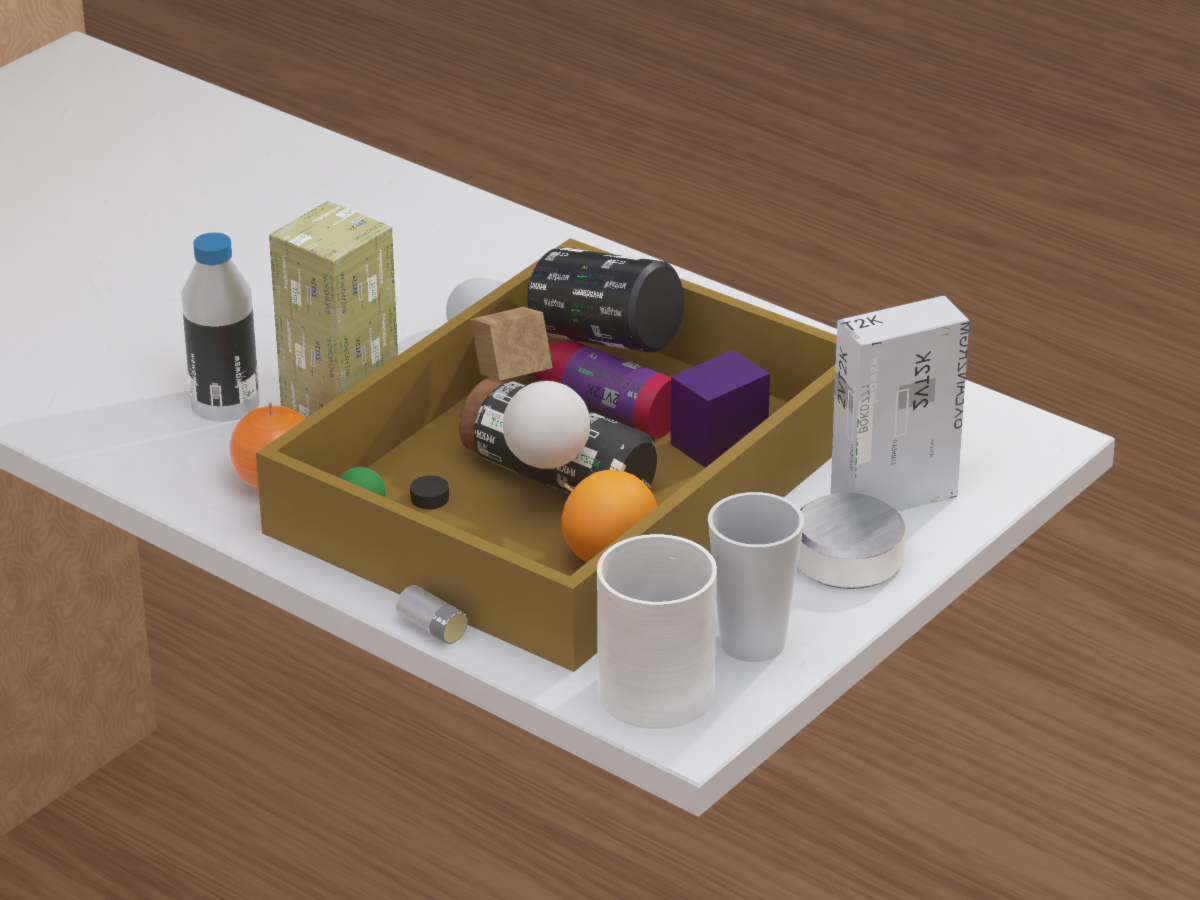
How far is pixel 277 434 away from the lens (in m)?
2.552

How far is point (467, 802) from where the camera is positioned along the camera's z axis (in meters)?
3.654

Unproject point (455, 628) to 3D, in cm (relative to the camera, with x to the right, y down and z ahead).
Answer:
(-10.6, 13.1, 241.8)

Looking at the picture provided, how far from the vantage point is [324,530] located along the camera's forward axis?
2494 mm

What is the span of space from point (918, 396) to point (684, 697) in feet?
1.097

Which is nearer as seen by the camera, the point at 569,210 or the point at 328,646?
the point at 328,646

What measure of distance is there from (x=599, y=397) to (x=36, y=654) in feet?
3.696

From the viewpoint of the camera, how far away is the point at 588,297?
2631 mm

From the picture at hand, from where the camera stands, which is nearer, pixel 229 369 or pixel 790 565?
pixel 790 565

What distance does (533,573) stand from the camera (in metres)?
2.371

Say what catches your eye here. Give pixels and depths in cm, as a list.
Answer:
- box [331,303]: 254.1 cm
- battery [431,614]: 241.6 cm

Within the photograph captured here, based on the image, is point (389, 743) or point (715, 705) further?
point (389, 743)

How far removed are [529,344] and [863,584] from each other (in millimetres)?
341

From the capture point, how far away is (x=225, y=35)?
5.231m

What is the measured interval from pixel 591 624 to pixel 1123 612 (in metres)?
1.675

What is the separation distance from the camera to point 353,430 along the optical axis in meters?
2.579

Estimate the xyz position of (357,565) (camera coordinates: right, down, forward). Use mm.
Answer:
(-183, 87, 2489)

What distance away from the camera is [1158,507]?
13.529 ft
